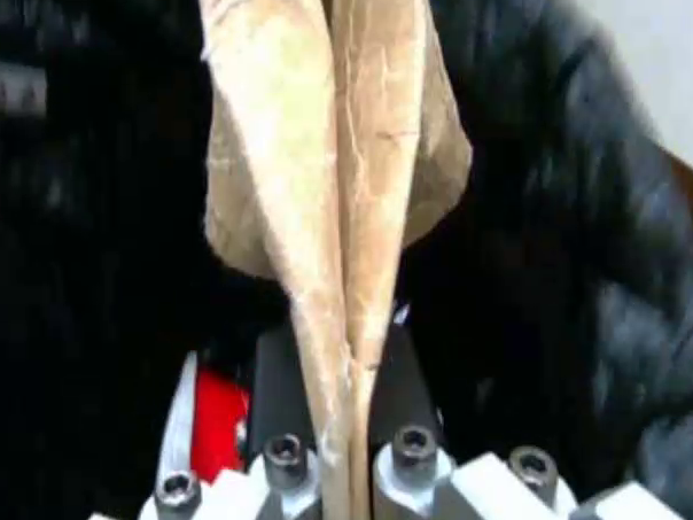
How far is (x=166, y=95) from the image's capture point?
226mm

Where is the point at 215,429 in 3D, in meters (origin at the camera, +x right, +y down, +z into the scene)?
(-0.064, 0.061, 0.267)

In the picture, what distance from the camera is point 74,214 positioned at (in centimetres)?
22.5

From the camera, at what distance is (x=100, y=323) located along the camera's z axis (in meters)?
0.245

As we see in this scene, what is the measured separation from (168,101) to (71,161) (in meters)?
0.043

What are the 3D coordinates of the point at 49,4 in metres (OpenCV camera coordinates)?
(-0.105, -0.068, 0.189)

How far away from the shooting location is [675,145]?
1.643 ft

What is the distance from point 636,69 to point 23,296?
513 mm

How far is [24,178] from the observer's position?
0.210 meters

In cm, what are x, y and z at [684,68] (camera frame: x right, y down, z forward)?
(27.3, -11.8, 49.1)

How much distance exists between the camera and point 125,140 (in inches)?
8.89

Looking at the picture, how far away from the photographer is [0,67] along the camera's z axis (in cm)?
18.7

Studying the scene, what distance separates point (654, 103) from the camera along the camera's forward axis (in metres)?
0.514

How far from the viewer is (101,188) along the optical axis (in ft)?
0.748
